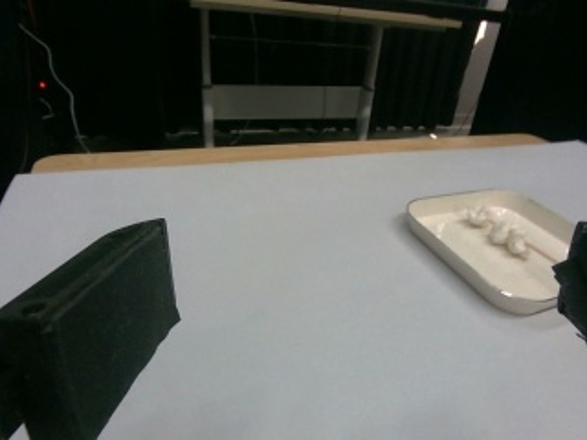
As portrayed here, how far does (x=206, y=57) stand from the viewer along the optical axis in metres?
1.591

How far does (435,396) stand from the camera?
21.1 cm

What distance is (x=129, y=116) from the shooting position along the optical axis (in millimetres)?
1671

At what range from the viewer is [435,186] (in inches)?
17.47

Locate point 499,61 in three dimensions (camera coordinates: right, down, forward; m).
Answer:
(0.686, -0.528, 1.263)

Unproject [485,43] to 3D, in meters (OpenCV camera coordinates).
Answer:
(1.132, -1.046, 2.250)

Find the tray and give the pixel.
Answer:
(525, 296)

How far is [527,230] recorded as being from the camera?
36.9 cm

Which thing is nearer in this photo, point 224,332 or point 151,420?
point 151,420

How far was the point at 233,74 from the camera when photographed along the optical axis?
1.747 metres

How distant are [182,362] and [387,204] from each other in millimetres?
253

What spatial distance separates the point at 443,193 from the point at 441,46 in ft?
6.876

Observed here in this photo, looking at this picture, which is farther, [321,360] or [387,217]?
[387,217]

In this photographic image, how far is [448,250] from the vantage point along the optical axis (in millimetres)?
304

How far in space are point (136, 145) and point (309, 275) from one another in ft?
5.346

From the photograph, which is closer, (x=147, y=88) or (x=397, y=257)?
(x=397, y=257)

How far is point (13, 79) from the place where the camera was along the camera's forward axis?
1.235m

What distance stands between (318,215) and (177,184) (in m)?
0.146
